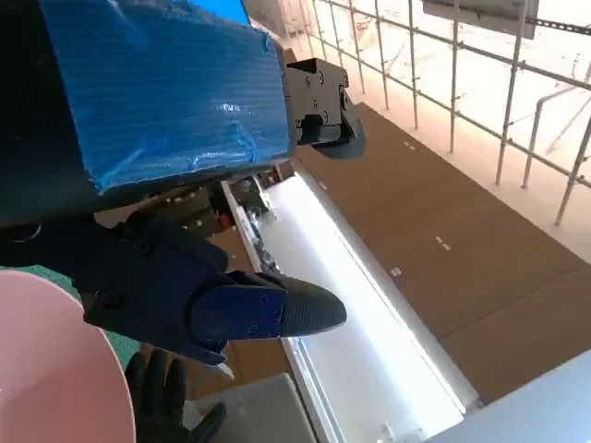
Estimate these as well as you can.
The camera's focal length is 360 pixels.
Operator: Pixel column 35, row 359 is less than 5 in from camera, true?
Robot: no
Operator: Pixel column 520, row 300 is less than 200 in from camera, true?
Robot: yes
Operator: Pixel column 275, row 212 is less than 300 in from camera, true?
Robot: yes
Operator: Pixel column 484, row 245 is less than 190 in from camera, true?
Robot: yes
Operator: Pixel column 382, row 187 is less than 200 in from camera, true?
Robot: yes
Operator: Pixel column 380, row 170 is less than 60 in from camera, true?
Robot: no
